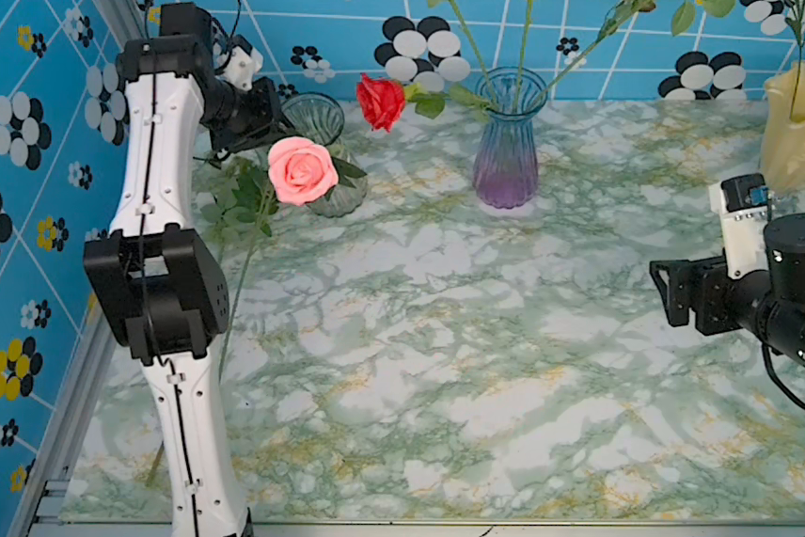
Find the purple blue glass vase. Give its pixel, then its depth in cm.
(508, 158), 107.7 cm
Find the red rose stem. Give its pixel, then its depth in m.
(434, 103), 0.884 m
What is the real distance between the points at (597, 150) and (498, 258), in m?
0.28
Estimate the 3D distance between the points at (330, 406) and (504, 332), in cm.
25.3
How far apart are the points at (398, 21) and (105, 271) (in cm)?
67.5
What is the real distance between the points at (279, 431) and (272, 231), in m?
0.31
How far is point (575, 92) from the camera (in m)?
1.24
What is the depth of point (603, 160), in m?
1.16
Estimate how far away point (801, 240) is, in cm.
53.2
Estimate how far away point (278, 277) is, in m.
1.02
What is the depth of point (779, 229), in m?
0.56
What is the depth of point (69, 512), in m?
0.82
